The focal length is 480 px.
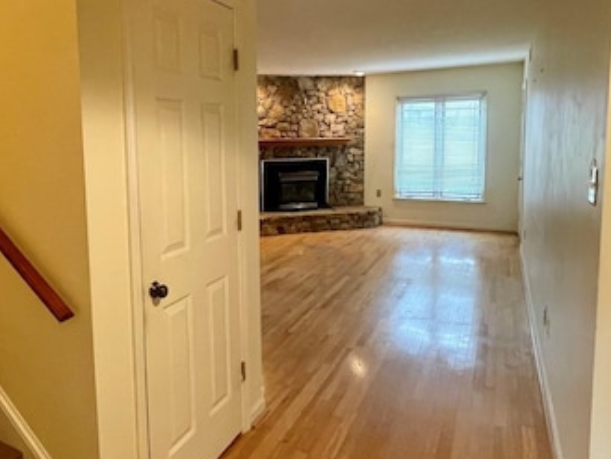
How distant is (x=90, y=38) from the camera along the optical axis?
4.09ft

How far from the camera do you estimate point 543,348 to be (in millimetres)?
3083

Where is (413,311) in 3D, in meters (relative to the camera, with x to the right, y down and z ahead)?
(0.82, 0.64, 4.17)

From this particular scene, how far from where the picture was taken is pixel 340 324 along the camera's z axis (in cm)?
384

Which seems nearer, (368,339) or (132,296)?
(132,296)

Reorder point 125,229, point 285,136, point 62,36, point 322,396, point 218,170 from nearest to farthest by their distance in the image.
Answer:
point 62,36
point 125,229
point 218,170
point 322,396
point 285,136

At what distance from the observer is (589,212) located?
177 cm

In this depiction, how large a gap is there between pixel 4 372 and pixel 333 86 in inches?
278

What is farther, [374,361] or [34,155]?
[374,361]

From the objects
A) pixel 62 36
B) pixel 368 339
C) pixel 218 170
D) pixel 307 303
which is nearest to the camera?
pixel 62 36

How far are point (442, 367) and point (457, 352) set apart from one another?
0.90 ft

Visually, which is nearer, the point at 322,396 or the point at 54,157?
the point at 54,157

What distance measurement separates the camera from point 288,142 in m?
7.45

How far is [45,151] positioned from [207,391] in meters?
1.20

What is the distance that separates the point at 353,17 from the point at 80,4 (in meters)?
3.02

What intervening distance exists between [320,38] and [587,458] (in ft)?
12.8

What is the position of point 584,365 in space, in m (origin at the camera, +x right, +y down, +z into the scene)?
(0.89, 0.43, 1.81)

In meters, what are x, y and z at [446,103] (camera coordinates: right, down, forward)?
(2.02, -1.93, 7.44)

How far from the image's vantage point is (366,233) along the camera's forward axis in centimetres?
745

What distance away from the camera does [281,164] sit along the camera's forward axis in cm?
761

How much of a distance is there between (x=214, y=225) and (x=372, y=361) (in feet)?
5.49

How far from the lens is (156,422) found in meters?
1.70

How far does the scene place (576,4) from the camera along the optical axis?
2.13 m
